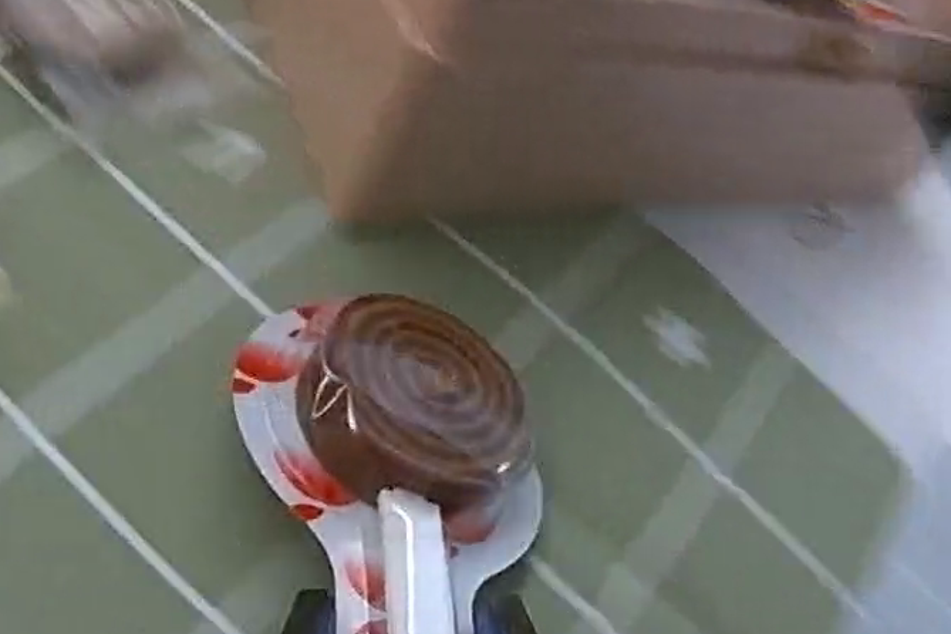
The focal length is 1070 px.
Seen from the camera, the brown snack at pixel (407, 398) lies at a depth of 157 millimetres.
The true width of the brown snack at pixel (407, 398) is 35 millimetres.
